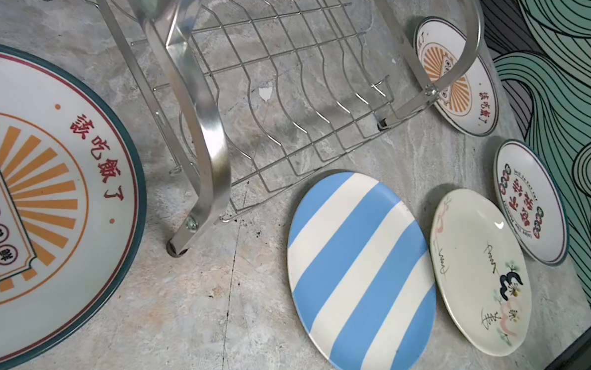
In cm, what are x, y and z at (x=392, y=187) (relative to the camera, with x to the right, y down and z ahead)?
(12.2, 0.5, 43.8)

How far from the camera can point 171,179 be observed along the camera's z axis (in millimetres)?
281

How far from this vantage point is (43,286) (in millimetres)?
206

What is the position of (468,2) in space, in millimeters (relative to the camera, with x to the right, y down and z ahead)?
(162, -160, 342)

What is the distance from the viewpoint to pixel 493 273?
0.485 meters

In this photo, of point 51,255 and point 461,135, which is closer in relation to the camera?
point 51,255

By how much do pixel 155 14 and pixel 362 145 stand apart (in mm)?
317

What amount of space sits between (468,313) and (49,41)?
0.520 meters

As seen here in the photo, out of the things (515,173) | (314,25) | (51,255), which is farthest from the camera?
(515,173)

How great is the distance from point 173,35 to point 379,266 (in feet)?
1.022

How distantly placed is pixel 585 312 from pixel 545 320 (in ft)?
0.450

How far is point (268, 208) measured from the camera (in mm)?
325

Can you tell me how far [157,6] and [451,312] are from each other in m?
0.410

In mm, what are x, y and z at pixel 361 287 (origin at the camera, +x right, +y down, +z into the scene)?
(68, 102, 356)

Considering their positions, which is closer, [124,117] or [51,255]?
[51,255]

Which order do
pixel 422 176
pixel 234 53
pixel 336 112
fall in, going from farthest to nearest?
pixel 422 176 > pixel 336 112 > pixel 234 53

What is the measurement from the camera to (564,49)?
688 millimetres

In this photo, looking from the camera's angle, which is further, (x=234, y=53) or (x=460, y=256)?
(x=460, y=256)

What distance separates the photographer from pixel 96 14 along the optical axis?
0.291 meters

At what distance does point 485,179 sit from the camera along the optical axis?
1.852 feet

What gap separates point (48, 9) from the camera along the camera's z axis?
0.887 ft

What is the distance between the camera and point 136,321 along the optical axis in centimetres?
23.3

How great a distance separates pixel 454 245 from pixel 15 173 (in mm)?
482
